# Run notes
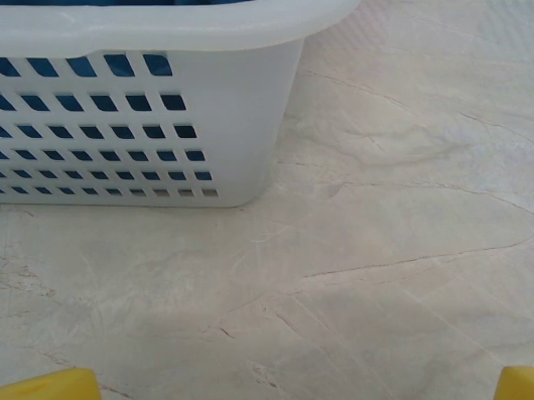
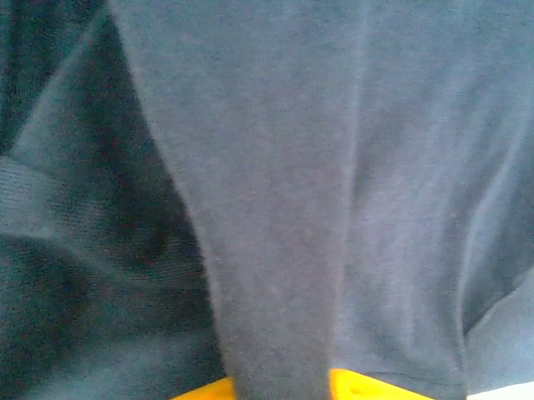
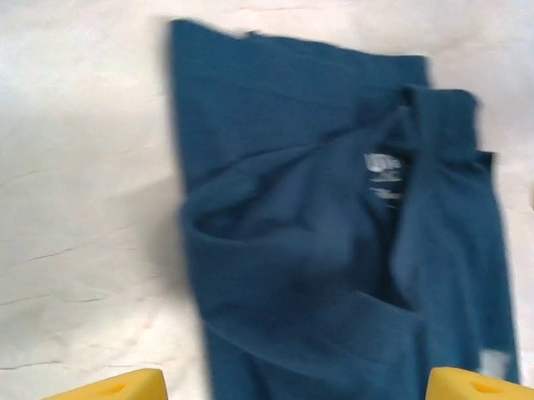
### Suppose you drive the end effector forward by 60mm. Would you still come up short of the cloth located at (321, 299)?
Yes

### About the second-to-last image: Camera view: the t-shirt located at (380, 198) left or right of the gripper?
Right

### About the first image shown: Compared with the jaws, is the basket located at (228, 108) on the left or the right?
Left

